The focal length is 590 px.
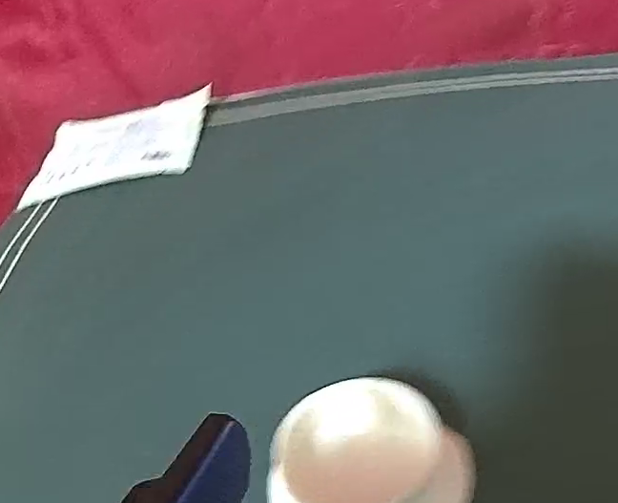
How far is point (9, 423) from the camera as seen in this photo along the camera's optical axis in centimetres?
23.9

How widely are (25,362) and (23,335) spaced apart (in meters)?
0.022

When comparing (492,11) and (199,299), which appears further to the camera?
(492,11)

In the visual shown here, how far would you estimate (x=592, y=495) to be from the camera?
0.503ft

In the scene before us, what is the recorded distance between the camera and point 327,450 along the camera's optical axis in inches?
6.61

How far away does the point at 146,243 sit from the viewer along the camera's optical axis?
1.063 feet

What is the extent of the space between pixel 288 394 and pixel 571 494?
0.108 meters

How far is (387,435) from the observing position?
0.166 m

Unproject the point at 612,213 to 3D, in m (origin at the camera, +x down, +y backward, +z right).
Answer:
(-0.019, -0.254, 0.144)

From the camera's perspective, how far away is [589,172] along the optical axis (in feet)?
0.931

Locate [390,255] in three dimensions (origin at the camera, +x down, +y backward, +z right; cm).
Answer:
(0.2, -26.8, 3.7)

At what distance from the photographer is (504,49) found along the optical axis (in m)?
0.412

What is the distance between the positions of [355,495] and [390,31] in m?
0.356

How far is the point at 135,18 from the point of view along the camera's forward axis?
17.40 inches

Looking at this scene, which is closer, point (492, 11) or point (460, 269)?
point (460, 269)

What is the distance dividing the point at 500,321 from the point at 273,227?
133mm

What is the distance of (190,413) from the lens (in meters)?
0.222

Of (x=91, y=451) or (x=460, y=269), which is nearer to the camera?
(x=91, y=451)

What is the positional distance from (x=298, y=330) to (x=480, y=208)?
11.0cm

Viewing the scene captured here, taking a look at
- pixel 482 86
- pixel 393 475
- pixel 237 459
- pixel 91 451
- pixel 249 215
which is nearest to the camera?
pixel 237 459

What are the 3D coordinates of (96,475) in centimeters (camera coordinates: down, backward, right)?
(8.4, -20.7, -8.6)

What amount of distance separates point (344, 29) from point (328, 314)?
10.38 inches

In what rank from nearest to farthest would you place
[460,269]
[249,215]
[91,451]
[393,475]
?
[393,475], [91,451], [460,269], [249,215]
